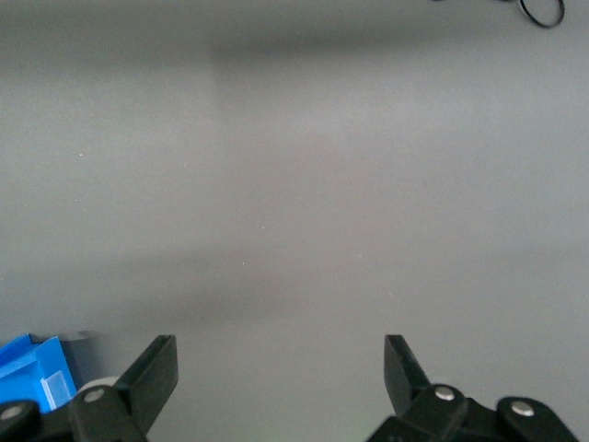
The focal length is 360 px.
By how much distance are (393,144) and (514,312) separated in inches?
14.39

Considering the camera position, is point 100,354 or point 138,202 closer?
point 138,202

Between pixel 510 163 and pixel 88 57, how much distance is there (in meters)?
0.653

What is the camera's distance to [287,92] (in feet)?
1.721

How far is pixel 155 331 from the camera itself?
58.3 cm

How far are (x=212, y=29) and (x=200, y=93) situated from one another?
0.293 feet

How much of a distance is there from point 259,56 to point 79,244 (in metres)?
0.397

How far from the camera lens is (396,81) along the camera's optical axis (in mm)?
530

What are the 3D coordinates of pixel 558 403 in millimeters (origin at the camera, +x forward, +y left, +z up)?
(652, -482, -334)

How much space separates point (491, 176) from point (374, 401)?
43.2 centimetres

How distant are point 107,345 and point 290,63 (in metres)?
0.534

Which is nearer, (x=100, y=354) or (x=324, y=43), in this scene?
(x=324, y=43)

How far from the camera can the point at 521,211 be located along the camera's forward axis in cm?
57.8

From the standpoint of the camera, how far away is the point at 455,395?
0.101 metres

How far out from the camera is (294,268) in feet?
1.888

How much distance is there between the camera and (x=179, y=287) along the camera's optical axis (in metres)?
0.571

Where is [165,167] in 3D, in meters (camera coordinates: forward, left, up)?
(0.535, 0.198, 0.083)

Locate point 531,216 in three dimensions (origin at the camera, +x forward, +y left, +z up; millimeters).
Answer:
(580, -386, 9)

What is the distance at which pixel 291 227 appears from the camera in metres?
0.563

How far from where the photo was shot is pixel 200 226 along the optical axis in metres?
0.555
